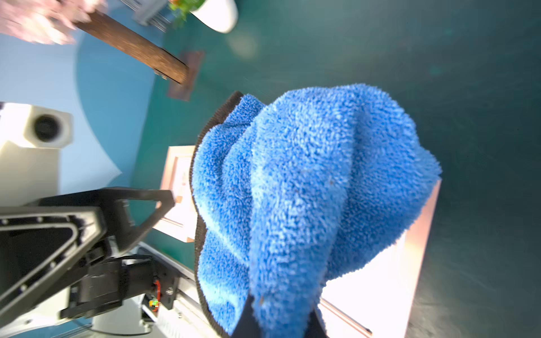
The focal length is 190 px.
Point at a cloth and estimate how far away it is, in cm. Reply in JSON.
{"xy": [307, 189], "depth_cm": 6.7}
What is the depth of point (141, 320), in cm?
43.1
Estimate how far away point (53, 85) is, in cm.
52.7
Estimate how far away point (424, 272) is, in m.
0.20
